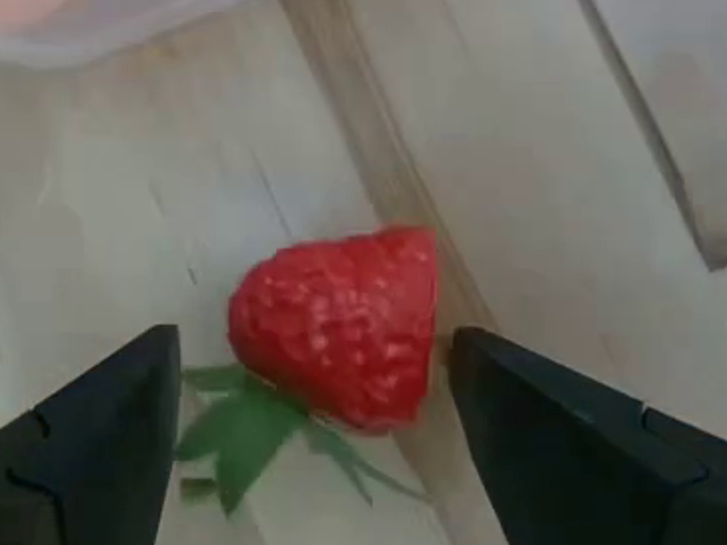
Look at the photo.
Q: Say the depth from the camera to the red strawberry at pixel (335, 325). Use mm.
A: I'd say 101 millimetres.
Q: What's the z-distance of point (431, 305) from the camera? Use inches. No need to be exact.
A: About 4 inches.
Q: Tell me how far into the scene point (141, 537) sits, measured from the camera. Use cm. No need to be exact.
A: It's about 8 centimetres away.
